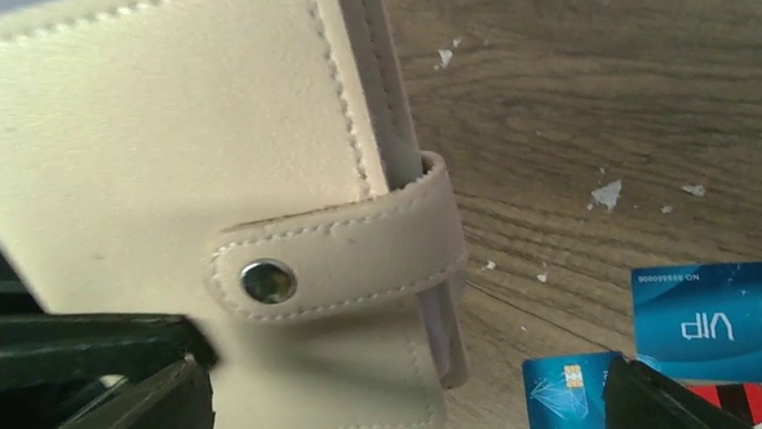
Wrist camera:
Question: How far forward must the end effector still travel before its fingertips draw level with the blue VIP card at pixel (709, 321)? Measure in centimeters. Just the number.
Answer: 12.2

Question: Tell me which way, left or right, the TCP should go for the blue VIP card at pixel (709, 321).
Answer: right

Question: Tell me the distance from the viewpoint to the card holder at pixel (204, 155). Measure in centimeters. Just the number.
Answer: 8.1

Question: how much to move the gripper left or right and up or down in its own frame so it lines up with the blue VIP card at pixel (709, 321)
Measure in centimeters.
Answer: right: 14.3, down: 7.5

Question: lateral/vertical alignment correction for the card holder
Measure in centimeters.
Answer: left: 3.3, up: 4.5

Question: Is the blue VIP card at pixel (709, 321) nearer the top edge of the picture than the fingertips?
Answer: yes

